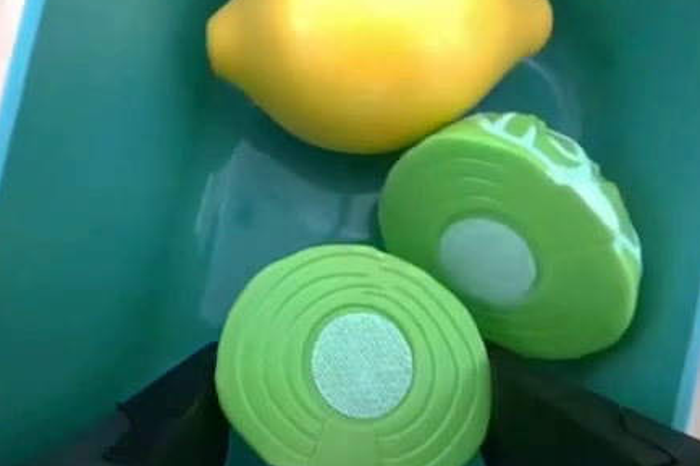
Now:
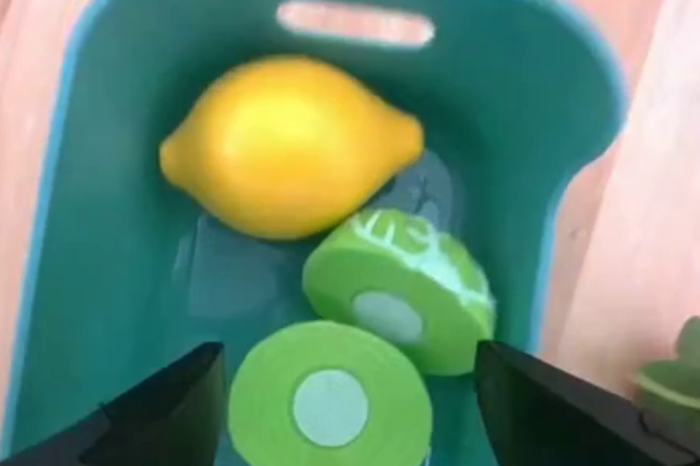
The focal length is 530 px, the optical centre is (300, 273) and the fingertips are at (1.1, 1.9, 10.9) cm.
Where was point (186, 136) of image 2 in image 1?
[247, 1]
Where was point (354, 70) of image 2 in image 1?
out of view
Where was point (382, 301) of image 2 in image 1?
[488, 235]
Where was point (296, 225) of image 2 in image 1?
[379, 132]
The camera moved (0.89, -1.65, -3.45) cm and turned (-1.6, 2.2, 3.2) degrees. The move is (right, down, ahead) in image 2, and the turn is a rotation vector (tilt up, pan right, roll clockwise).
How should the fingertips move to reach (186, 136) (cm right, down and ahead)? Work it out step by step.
Match in image 1: (247, 1)
Lens distortion: small
With the camera's turn undone = (247, 1) rotated by (1.6, -2.2, -3.2) degrees = (210, -15)
Shift in y = -15 - 136 = -151 px
Pixels from centre = -15 - 273 = -288 px
Depth = (focal length · move down - pixels from centre · move ahead) / shift = (530 · (-1.65) - (-288) · (-3.45)) / (-151) = (-874.5 - 993.6) / (-151) = -1868.1 / (-151) = 12.4 cm
Right of the camera = (x - centre x) · depth / focal length = (186 - 300) · 12.4 / 530 = -2.7 cm
Down from the camera = (y - centre y) · depth / focal length = (136 - 273) · 12.4 / 530 = -3.2 cm
From the fingertips = (right, down, depth) - fingertips = (-2.7, -3.2, 12.4) - (1.1, 1.9, 10.9) = (-3.8, -5.1, 1.5) cm
Between the fingers? no
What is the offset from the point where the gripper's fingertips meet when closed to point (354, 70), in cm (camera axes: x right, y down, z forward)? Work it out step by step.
Match in image 1: out of view, so can't triangulate
Estimated depth ≈ 12.6 cm
Right of the camera = (x - centre x) · depth / focal length = (354 - 300) · 12.6 / 530 = 1.3 cm
Down from the camera = (y - centre y) · depth / focal length = (70 - 273) · 12.6 / 530 = -4.8 cm
From the fingertips = (right, down, depth) - fingertips = (1.3, -4.8, 12.6) - (1.1, 1.9, 10.9) = (0.2, -6.7, 1.7) cm
Between the fingers? no
